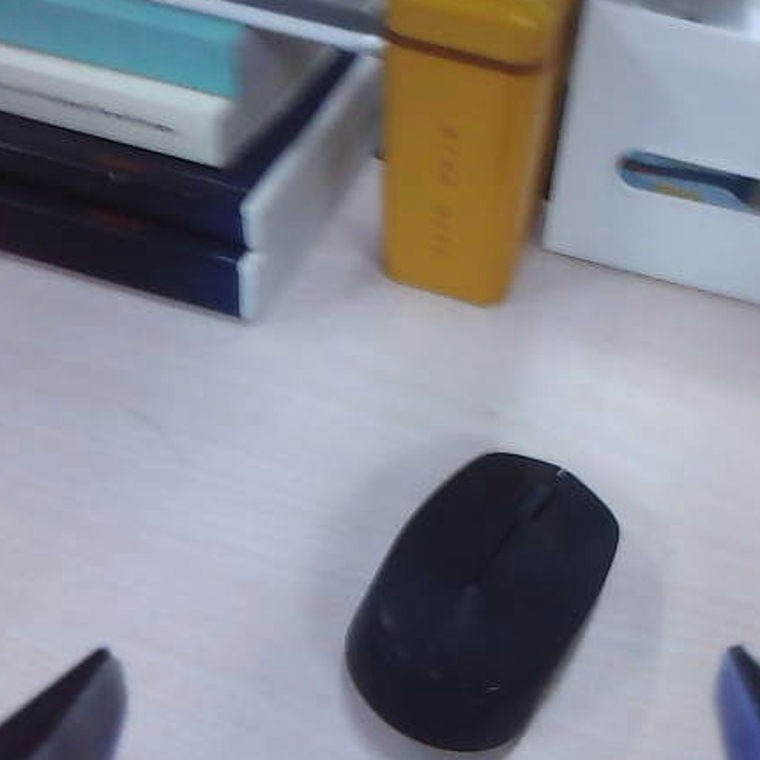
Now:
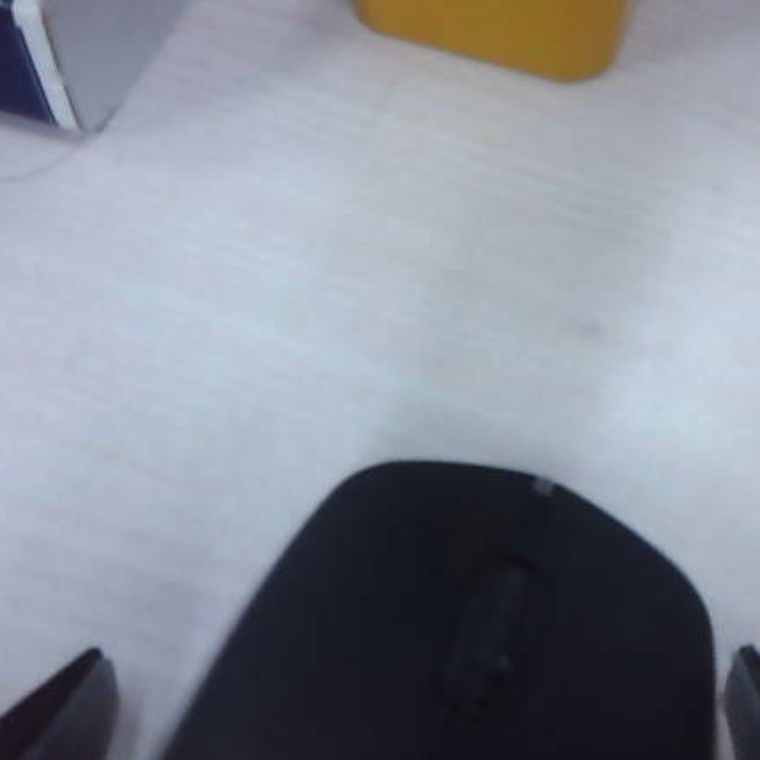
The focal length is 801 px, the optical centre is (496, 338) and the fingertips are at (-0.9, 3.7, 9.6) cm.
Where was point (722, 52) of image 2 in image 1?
[557, 295]
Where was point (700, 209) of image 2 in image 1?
[544, 363]
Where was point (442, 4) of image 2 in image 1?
[426, 270]
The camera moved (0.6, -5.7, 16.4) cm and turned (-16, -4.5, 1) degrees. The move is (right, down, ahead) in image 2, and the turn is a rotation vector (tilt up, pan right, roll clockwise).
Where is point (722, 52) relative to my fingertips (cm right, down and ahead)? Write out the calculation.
Match in image 1: (557, 295)
Lens distortion: small
Without the rotation = (557, 295) rotated by (16, 4.5, -1) degrees = (624, 58)
Disparity in x = 624 − 722 = -98 px
Pixels from centre = 624 − 496 = 128 px
Depth = (focal length × move right − pixels from centre × move ahead) / disparity = (801 × 0.6 − 128 × 16.4) / (-98) = (480.6 − 2099.2) / (-98) = -1618.6 / (-98) = 16.5 cm
Right of the camera = (x − centre x) × depth / focal length = (722 − 496) × 16.5 / 801 = 4.7 cm
Down from the camera = (y − centre y) × depth / focal length = (52 − 338) × 16.5 / 801 = -5.9 cm
Offset = (right, down, depth) − fingertips = (4.7, -5.9, 16.5) − (-0.9, 3.7, 9.6) = (5.6, -9.6, 6.9) cm
Between the fingers? no
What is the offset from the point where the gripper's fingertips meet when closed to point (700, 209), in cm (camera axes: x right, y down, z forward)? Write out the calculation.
Match in image 1: (544, 363)
Lens distortion: small
Without the rotation = (544, 363) rotated by (16, 4.5, -1) degrees = (609, 133)
Disparity in x = 609 − 700 = -91 px
Pixels from centre = 609 − 496 = 113 px
Depth = (focal length × move right − pixels from centre × move ahead) / disparity = (801 × 0.6 − 113 × 16.4) / (-91) = (480.6 − 1853.2) / (-91) = -1372.6 / (-91) = 15.1 cm
Right of the camera = (x − centre x) × depth / focal length = (700 − 496) × 15.1 / 801 = 3.8 cm
Down from the camera = (y − centre y) × depth / focal length = (209 − 338) × 15.1 / 801 = -2.4 cm
Offset = (right, down, depth) − fingertips = (3.8, -2.4, 15.1) − (-0.9, 3.7, 9.6) = (4.7, -6.1, 5.5) cm
Between the fingers? no
